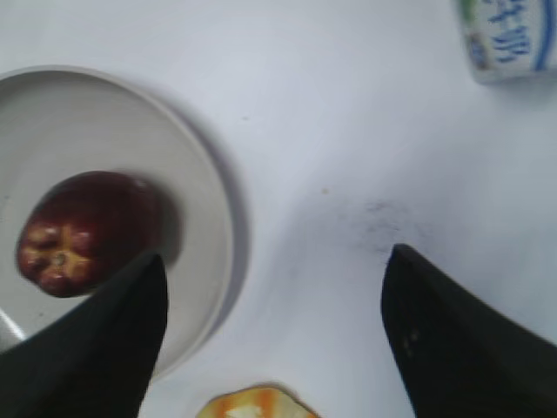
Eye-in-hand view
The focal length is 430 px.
For pixel [11, 267] versus pixel [544, 353], closer to the camera is pixel [544, 353].
The distance from the camera to pixel [56, 98] is 26 cm.
Relative to the camera, pixel [5, 37] sits at a depth of 26 cm.
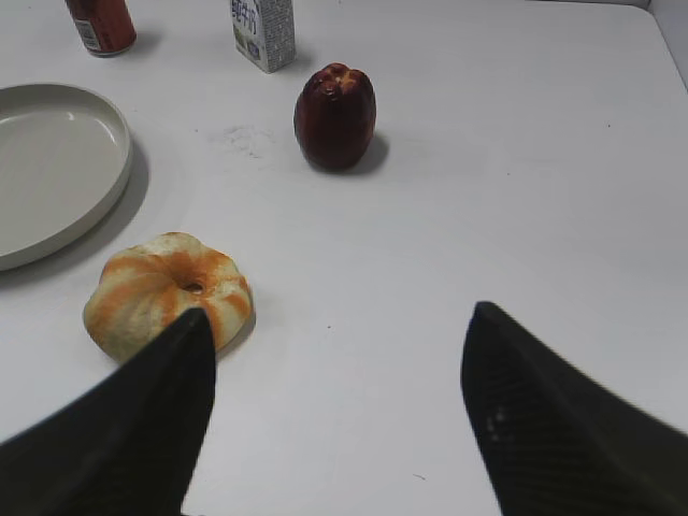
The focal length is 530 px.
For pixel [124, 66] versus pixel [497, 467], closer to the camera is pixel [497, 467].
The distance from the camera to pixel [349, 277] is 39 cm.
Relative to the camera, pixel [102, 203] sits at a depth of 41 cm.
